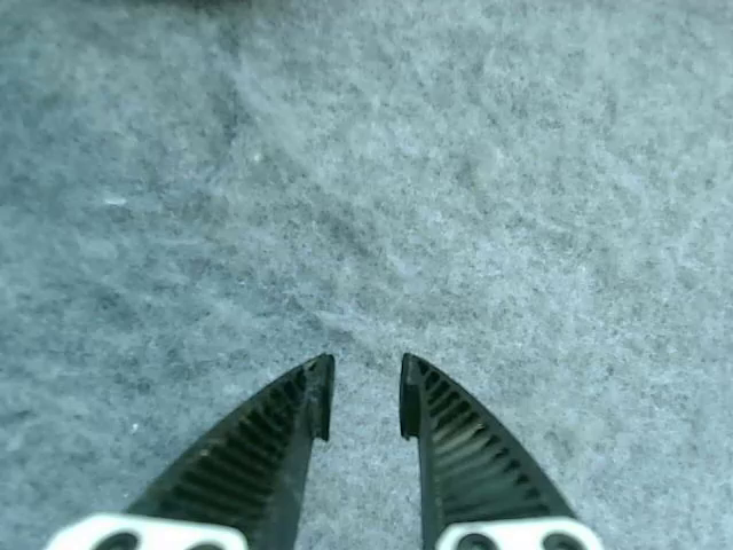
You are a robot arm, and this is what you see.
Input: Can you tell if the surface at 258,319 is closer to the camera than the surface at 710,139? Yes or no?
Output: Yes
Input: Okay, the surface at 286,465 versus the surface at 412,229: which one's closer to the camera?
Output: Of the surface at 286,465 and the surface at 412,229, the one in front from the camera's view is the surface at 286,465.
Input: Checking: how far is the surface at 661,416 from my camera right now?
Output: The range from the camera to the surface at 661,416 is 16.7 cm.
